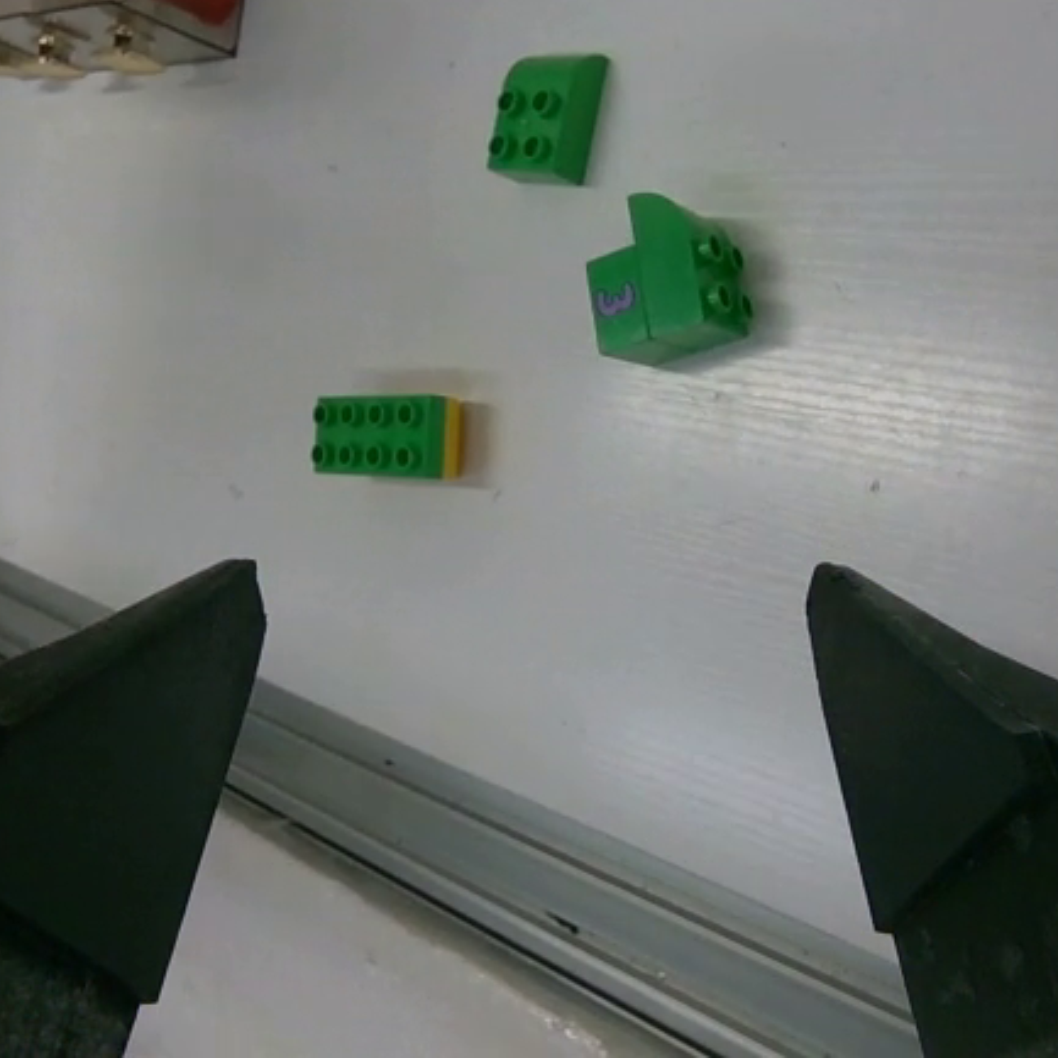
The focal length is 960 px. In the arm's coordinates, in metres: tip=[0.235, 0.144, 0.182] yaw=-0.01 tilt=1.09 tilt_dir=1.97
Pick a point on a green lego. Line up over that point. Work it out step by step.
Green lego: at (550, 103)
Spot straight below the gripper: (893, 569)
Offset right in the image ≈ -0.105 m
Offset up in the image ≈ 0.159 m
Image right, in the arm's axes = (cos(yaw), sin(yaw)) = (cos(-0.01), sin(-0.01)) = (1.000, -0.010)
Image up, in the arm's axes = (-sin(yaw), cos(yaw)) = (0.010, 1.000)
Move = offset right * image right + offset up * image up = -0.105 * (1.000, -0.010) + 0.159 * (0.010, 1.000) = (-0.103, 0.160) m
Goal = tip + move = (0.235, 0.144) + (-0.103, 0.160) = (0.132, 0.304) m
Length of the move = sqrt((-0.103)^2 + 0.160^2) = 0.190 m
Lined up before the move (within 0.02 m)? 0.190 >= 0.02, so no
